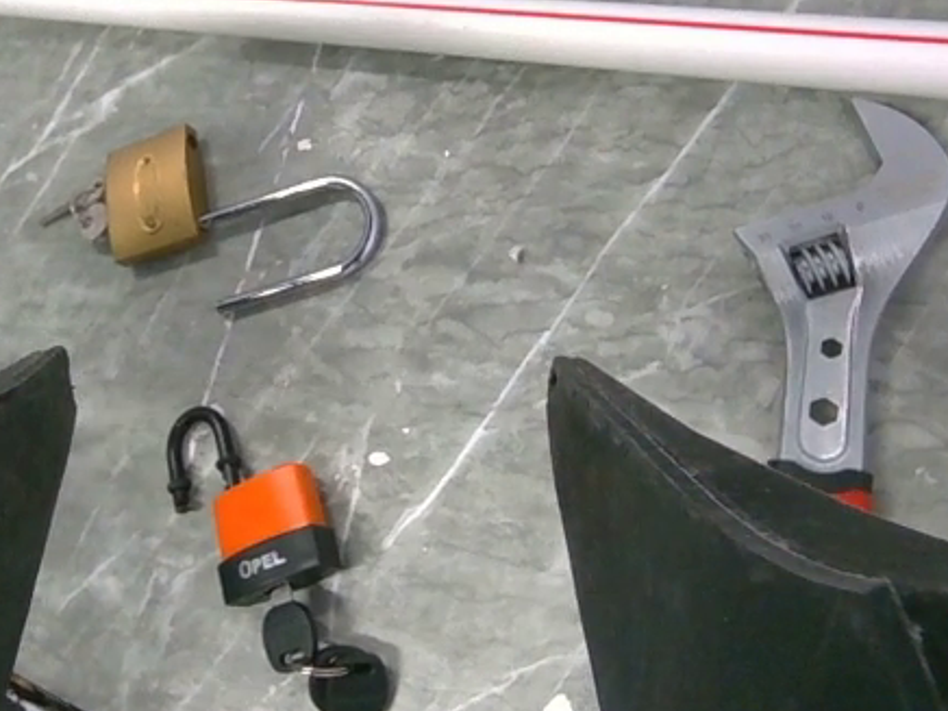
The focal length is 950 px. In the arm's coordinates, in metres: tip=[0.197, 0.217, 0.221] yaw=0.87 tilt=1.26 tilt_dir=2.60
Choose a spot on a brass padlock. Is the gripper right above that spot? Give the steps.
Brass padlock: at (153, 179)
Spot straight below the gripper: (597, 497)
Gap right in the picture ≈ -0.182 m
Gap up in the picture ≈ 0.146 m
Picture right, in the arm's axes = (cos(yaw), sin(yaw)) = (cos(0.87), sin(0.87)) = (0.645, 0.764)
Picture up, in the arm's axes = (-sin(yaw), cos(yaw)) = (-0.764, 0.645)
Move = gap right × picture right + gap up × picture up = -0.182 × (0.645, 0.764) + 0.146 × (-0.764, 0.645) = (-0.229, -0.045) m
Target = tip + move = (0.197, 0.217) + (-0.229, -0.045) = (-0.032, 0.172) m
Distance to move = √((-0.229)² + (-0.045)²) = 0.233 m
Lined up (within 0.02 m)? 0.233 ≥ 0.02, so no
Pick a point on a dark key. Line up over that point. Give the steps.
Dark key: at (288, 629)
Spot straight below the gripper: (597, 497)
Gap right in the picture ≈ -0.112 m
Gap up in the picture ≈ -0.043 m
Picture right, in the arm's axes = (cos(yaw), sin(yaw)) = (cos(0.87), sin(0.87)) = (0.645, 0.764)
Picture up, in the arm's axes = (-sin(yaw), cos(yaw)) = (-0.764, 0.645)
Move = gap right × picture right + gap up × picture up = -0.112 × (0.645, 0.764) + (-0.043) × (-0.764, 0.645) = (-0.039, -0.113) m
Target = tip + move = (0.197, 0.217) + (-0.039, -0.113) = (0.158, 0.104) m
Distance to move = √((-0.039)² + (-0.113)²) = 0.120 m
Lined up before the move (within 0.02 m)? 0.120 ≥ 0.02, so no
